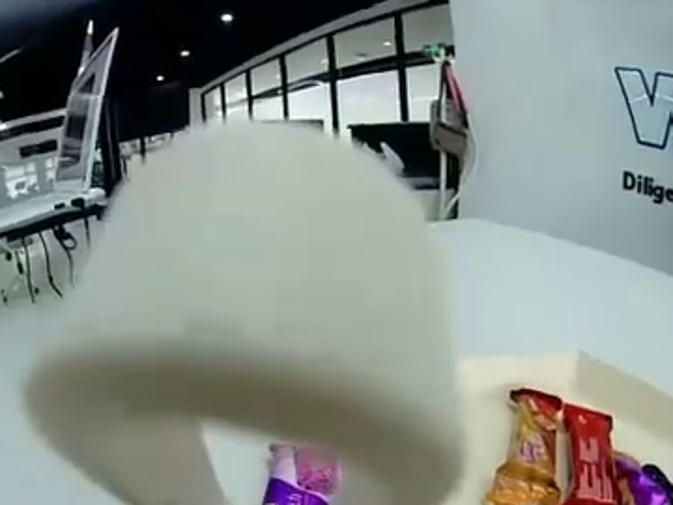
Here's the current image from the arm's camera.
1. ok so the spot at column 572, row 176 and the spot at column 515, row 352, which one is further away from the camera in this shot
The spot at column 572, row 176 is the farther one.
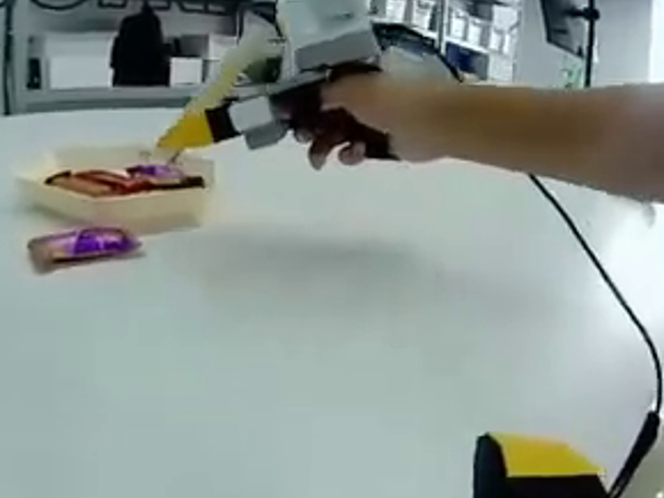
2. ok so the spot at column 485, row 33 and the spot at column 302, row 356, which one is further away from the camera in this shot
The spot at column 485, row 33 is the farther one.
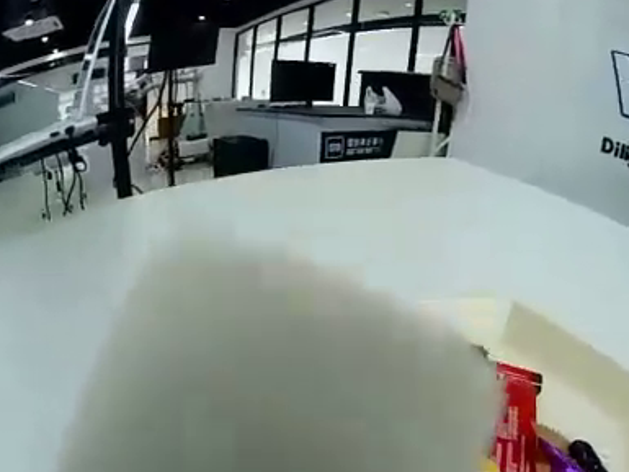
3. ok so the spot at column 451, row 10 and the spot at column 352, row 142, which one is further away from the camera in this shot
The spot at column 451, row 10 is the farther one.
